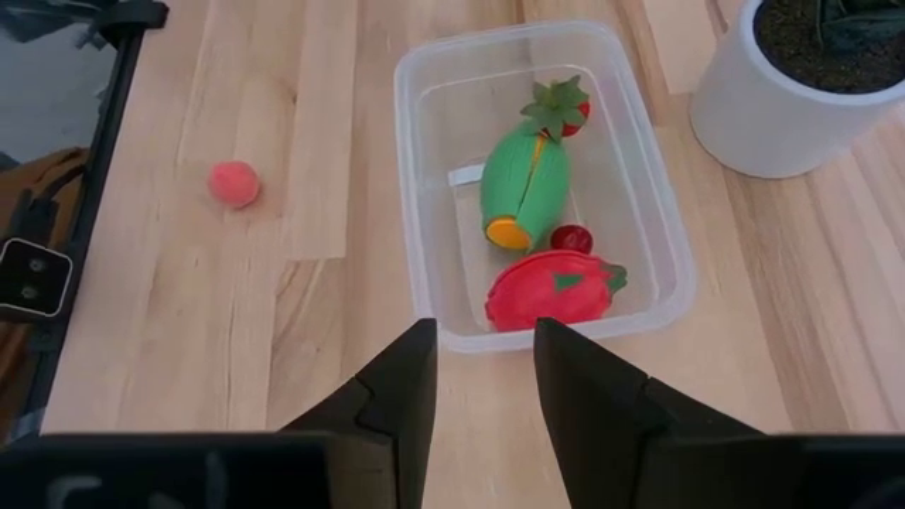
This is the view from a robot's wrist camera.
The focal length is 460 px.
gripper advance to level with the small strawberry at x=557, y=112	18.2 cm
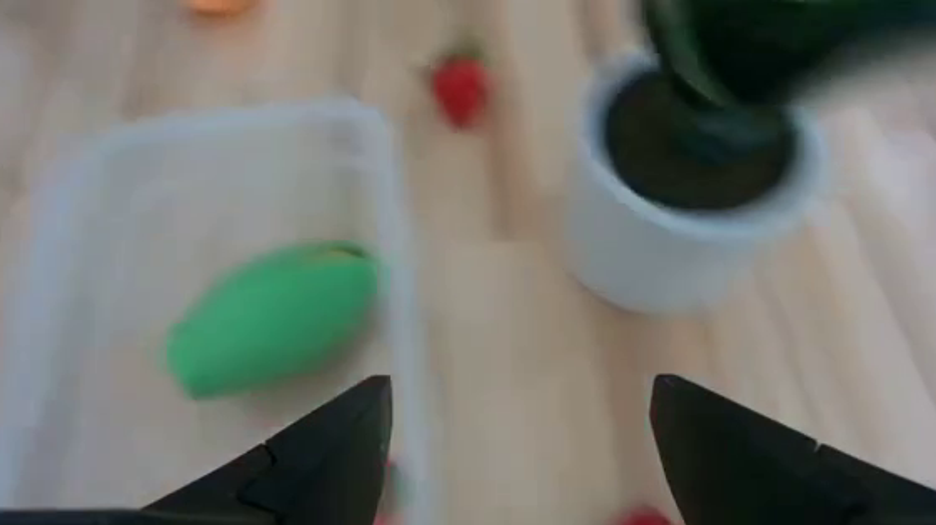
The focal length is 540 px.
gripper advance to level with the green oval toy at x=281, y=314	9.5 cm
